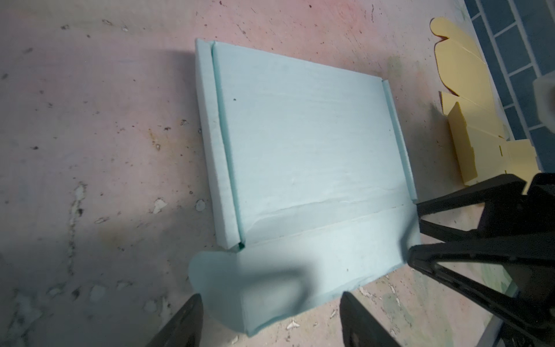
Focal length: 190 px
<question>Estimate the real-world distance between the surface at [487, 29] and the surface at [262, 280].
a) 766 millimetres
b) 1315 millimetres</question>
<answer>a) 766 millimetres</answer>
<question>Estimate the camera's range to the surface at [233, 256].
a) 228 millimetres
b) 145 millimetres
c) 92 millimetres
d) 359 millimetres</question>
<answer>c) 92 millimetres</answer>
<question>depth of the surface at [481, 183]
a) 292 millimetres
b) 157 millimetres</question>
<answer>b) 157 millimetres</answer>
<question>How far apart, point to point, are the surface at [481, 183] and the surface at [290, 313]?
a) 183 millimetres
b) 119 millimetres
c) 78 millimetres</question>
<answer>a) 183 millimetres</answer>
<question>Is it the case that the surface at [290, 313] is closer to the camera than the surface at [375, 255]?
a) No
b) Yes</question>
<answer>b) Yes</answer>
